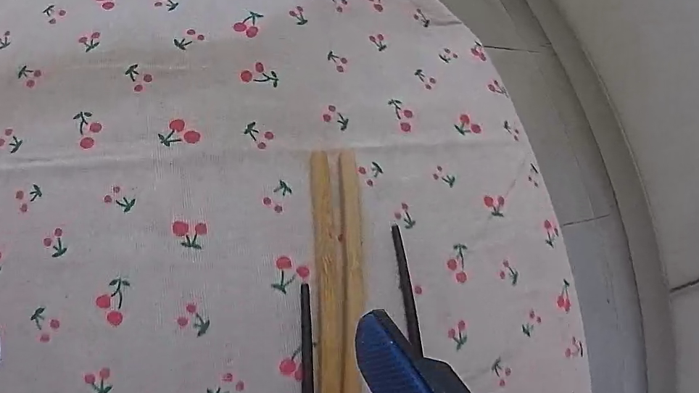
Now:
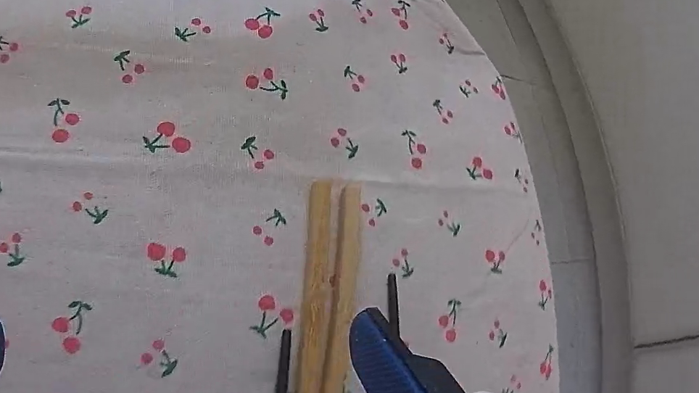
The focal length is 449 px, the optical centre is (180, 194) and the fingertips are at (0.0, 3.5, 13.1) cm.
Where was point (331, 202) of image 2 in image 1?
[330, 170]
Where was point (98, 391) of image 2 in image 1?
[142, 357]
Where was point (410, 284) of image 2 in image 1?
[413, 234]
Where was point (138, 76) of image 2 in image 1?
[147, 84]
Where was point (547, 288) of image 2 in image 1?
[553, 226]
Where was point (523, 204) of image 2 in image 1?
[515, 152]
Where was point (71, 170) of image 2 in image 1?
[99, 170]
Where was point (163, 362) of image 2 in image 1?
[197, 323]
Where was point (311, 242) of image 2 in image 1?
[317, 206]
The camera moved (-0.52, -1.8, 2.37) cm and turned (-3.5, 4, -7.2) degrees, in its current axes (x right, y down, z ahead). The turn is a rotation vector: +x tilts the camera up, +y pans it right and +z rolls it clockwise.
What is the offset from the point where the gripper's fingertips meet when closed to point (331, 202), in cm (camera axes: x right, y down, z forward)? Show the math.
In image 1: (330, 170)
Lens distortion: small
Corrected for the turn = (330, 170) rotated by (3.5, -4, 7.2) degrees = (300, 160)
Parallax in y = 160 − 202 = -42 px
Pixels from centre = 160 − 194 = -34 px
Depth = (focal length × move down − pixels from centre × move ahead) / parallax = (449 × (-1.8) − (-34) × 2.37) / (-42) = (-808.2 − (-80.58)) / (-42) = -727.62 / (-42) = 17.3 cm
Right of the camera ≈ 6.1 cm
Down from the camera ≈ 0.3 cm
Offset = (right, down, depth) − fingertips = (6.1, 0.3, 17.3) − (0.0, 3.5, 13.1) = (6.1, -3.2, 4.2) cm
Between the fingers? no
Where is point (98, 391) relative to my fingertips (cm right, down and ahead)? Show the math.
In image 1: (142, 357)
Lens distortion: too large to triangulate
Depth ≈ 13.9 cm
Right of the camera ≈ -2.8 cm
Down from the camera ≈ 6.6 cm
Offset = (right, down, depth) − fingertips = (-2.8, 6.6, 13.9) − (0.0, 3.5, 13.1) = (-2.8, 3.1, 0.8) cm
Between the fingers? no
